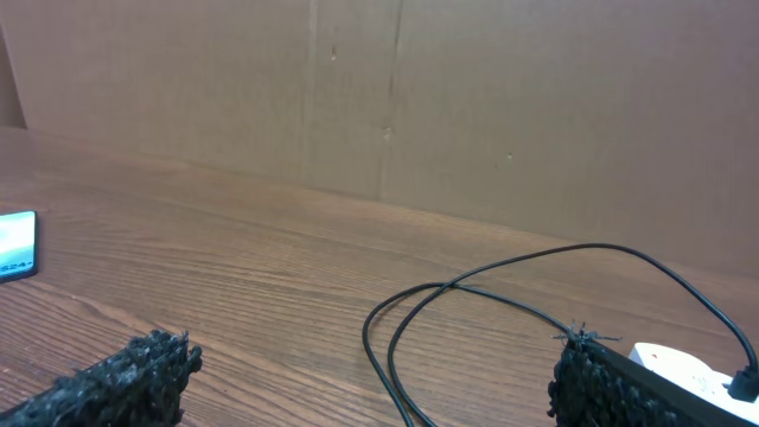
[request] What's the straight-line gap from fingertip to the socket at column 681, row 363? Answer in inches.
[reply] 14.7 in
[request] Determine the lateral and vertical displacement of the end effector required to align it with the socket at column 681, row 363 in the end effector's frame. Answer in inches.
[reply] right 10.5 in, then down 7.5 in
